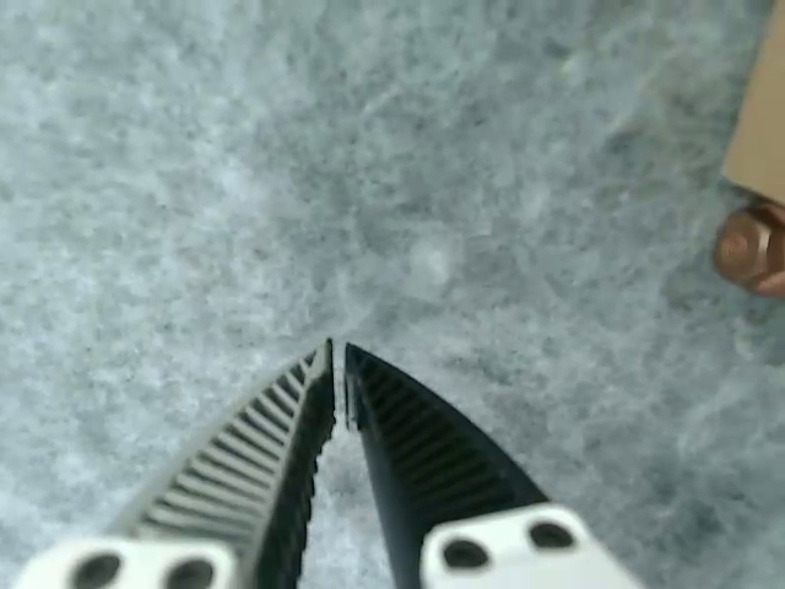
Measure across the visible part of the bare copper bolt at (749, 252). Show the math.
True span ≈ 1.5 cm
Opposite edges: (749, 209), (749, 288)
Span in the image = 288 - 209 = 79 px
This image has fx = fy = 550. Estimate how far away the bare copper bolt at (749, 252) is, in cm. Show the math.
Distance = focal length · true span / span in the image = 550 · 1.5 / 79 = 10.4 cm
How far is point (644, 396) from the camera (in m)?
0.13
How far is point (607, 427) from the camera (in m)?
0.13
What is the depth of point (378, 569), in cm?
15.3
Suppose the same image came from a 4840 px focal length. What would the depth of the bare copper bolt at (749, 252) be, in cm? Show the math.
Distance = focal length · true span / span in the image = 4840 · 1.5 / 79 = 91.9 cm
